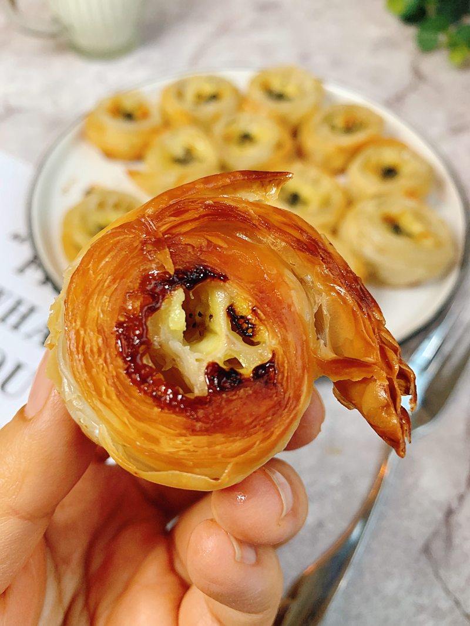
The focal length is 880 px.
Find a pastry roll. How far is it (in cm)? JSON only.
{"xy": [215, 334], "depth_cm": 19.0}
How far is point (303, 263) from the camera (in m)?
0.197
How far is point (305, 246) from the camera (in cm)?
19.6
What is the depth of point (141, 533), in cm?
26.5
